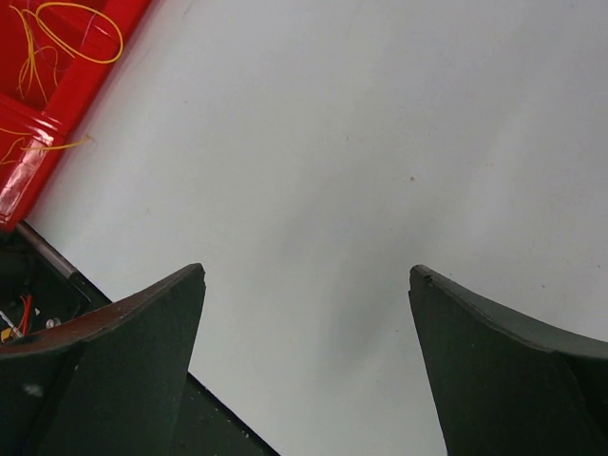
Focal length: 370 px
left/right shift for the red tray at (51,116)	Left 276 mm
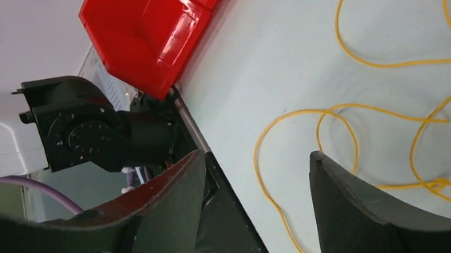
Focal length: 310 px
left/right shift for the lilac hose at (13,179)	Left 210 mm
